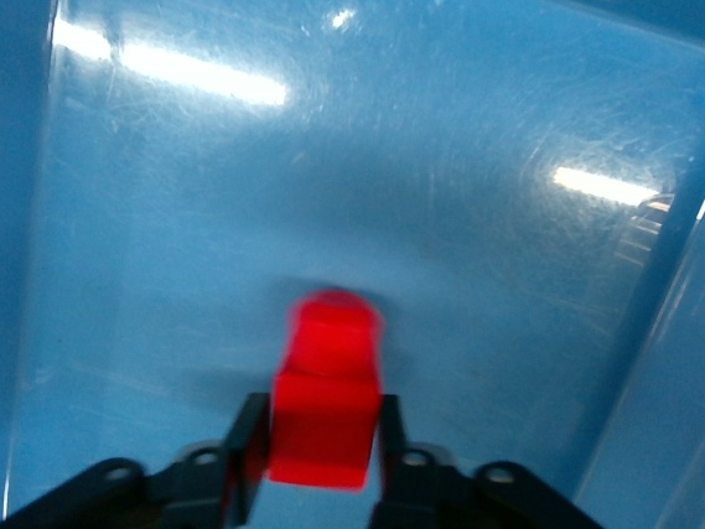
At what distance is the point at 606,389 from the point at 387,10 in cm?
15.4

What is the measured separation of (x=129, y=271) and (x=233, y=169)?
0.167 ft

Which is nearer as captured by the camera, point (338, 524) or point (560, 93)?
point (560, 93)

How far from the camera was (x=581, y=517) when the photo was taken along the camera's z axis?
3.78 inches

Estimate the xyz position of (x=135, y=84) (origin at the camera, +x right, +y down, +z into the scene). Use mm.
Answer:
(-67, -55, 147)

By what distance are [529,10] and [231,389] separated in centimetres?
16.0

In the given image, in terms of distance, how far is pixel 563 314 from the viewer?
17.1 cm

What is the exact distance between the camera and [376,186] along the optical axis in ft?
0.515

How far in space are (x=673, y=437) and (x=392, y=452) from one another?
10.8cm

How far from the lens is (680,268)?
0.543ft

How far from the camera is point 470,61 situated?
147 millimetres

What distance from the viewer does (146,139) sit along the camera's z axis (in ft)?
0.496

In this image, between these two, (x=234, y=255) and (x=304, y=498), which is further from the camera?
(x=304, y=498)

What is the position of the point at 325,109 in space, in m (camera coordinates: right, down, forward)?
(-0.009, -0.049, 0.150)

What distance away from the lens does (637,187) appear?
0.159 meters

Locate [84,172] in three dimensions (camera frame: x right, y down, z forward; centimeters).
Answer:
(-8.6, -3.0, 15.3)

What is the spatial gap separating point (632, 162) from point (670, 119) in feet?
0.057

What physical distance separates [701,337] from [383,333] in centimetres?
10.6

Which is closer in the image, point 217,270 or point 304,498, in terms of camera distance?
point 217,270

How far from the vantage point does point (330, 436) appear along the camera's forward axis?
14.2 cm

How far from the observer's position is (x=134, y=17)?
14.1 centimetres
